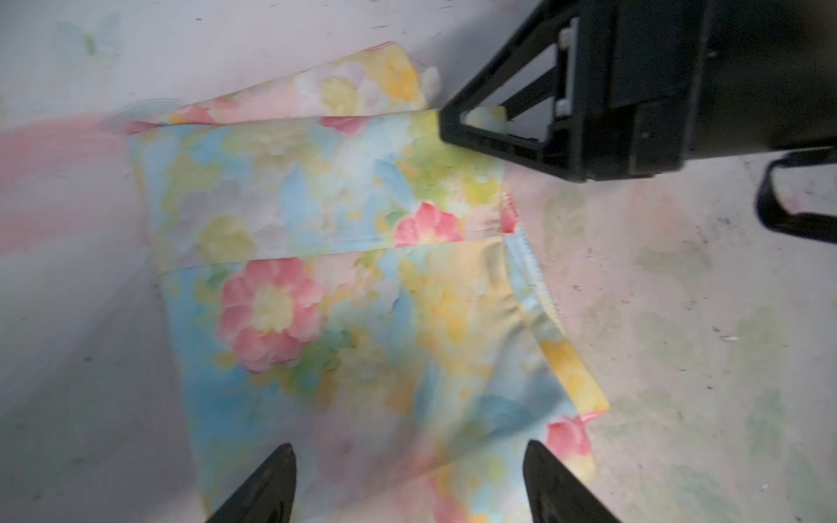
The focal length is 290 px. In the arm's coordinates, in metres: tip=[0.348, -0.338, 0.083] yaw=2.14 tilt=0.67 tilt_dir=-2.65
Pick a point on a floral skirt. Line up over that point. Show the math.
Floral skirt: pixel (316, 272)
Going straight down, the gripper lands at: (400, 423)
Offset right in the image ≈ -0.042 m
Offset up in the image ≈ 0.065 m
Image right, in the arm's axes = (cos(yaw), sin(yaw)) = (cos(2.14), sin(2.14)) = (-0.539, 0.842)
Image up, in the arm's axes = (-sin(yaw), cos(yaw)) = (-0.842, -0.539)
Move = offset right × image right + offset up × image up = -0.042 × (-0.539, 0.842) + 0.065 × (-0.842, -0.539) = (-0.032, -0.070) m
Goal = tip + move = (0.348, -0.338) + (-0.032, -0.070) = (0.316, -0.408) m
Length of the move = √((-0.032)² + (-0.070)²) = 0.077 m
Lined up already (within 0.02 m)? 0.077 ≥ 0.02, so no
